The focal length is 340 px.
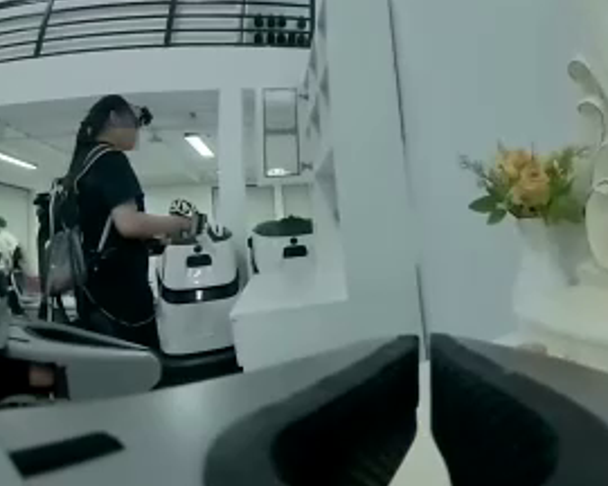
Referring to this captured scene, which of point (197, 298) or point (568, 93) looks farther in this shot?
point (197, 298)

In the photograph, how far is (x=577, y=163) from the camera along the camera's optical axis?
34.5 centimetres

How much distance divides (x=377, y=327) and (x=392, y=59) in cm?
92.1

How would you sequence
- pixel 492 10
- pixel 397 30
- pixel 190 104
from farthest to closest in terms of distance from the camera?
pixel 190 104
pixel 397 30
pixel 492 10

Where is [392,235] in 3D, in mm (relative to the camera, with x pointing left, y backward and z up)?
(-280, -1077, 21)

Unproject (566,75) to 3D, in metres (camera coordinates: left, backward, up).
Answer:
(-0.385, -0.366, 0.249)

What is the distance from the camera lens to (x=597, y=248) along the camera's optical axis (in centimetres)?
33.1

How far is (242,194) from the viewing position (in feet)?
10.120

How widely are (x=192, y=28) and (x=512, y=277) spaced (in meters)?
3.654

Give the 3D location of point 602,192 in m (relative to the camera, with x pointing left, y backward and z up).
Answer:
(-0.361, -0.309, 0.049)

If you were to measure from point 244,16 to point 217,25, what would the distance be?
0.289 metres

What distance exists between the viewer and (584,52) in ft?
0.920

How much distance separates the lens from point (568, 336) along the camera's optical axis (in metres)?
0.276

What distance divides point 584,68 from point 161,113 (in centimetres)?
398.3

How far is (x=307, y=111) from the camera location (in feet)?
6.180

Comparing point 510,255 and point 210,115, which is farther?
point 210,115

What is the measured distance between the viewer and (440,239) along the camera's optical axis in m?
0.898

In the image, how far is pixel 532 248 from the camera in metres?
0.429

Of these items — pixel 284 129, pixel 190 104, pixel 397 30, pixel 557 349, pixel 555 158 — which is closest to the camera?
pixel 557 349

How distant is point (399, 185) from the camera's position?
1073mm

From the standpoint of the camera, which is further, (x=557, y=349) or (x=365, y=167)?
(x=365, y=167)

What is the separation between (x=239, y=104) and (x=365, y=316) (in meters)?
2.605

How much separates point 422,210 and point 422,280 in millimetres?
235
